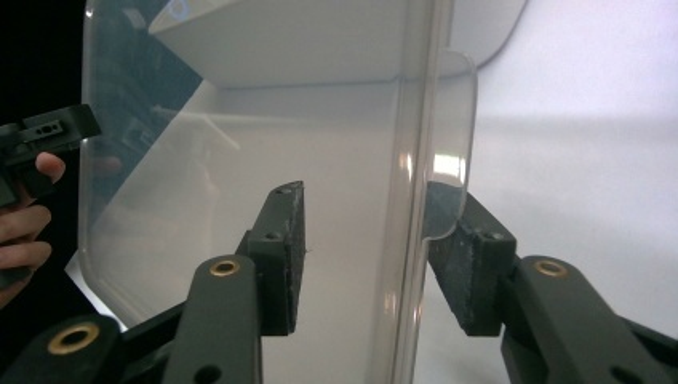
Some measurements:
distance camera the spot at (466, 296)
(Unit: centimeters) Round it. Around 7 cm.
distance camera the spot at (502, 141)
(Unit: centimeters) Round it. Around 15 cm.
distance camera the spot at (515, 352)
(Unit: centimeters) Round it. Around 6 cm.
